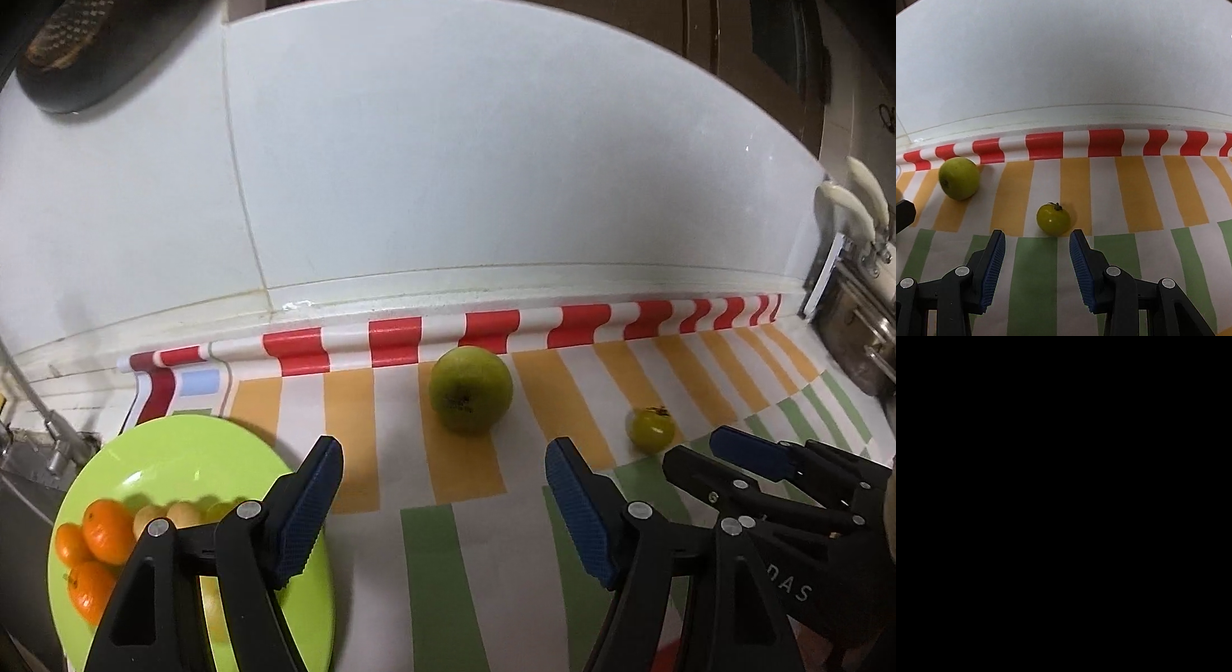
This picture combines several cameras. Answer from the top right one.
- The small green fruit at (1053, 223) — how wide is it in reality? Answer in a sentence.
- For the small green fruit at (1053, 223), the width is 0.031 meters.
